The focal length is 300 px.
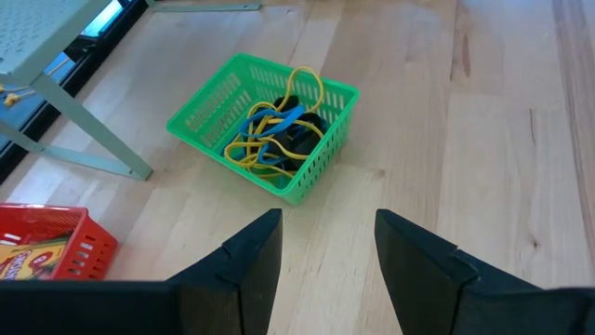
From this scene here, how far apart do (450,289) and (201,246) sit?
0.26 m

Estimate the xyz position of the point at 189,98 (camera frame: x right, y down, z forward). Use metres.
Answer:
(-0.148, -0.096, 0.399)

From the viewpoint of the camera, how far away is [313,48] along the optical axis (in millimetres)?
389

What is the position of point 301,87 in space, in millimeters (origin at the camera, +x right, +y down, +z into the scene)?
(1, -79, 289)

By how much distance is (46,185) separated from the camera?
0.38m

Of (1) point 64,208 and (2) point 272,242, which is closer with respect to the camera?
(2) point 272,242

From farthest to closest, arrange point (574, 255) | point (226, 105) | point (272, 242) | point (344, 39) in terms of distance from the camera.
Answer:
point (344, 39), point (226, 105), point (574, 255), point (272, 242)

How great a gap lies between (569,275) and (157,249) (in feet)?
1.09

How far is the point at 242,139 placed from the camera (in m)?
0.31

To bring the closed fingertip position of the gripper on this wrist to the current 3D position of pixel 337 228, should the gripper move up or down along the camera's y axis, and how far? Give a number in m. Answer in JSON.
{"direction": "down", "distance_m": 0.031}

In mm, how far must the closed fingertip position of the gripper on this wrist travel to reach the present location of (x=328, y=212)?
160

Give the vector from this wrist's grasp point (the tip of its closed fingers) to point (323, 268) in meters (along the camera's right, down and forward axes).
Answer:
(0.009, 0.060, 0.135)

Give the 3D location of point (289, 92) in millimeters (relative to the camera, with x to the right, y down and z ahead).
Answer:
(-10, -74, 288)

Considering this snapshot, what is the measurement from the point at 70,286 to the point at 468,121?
12.34 inches

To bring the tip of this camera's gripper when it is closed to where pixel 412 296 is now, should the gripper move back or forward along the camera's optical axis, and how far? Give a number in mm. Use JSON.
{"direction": "back", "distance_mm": 32}

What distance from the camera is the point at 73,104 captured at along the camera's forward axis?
0.25 m

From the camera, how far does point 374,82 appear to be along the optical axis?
13.16 inches

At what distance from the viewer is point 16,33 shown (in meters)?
0.25

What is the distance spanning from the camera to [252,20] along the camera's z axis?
0.46m

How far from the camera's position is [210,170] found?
1.067 feet

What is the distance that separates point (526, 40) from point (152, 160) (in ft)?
1.42

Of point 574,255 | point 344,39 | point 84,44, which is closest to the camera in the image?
point 574,255

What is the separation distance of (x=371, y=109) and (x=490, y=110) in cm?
11.0

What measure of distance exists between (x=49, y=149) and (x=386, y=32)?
0.48 metres

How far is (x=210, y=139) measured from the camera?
322 mm

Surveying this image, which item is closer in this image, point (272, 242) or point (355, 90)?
point (272, 242)

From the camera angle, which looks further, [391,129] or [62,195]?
[62,195]
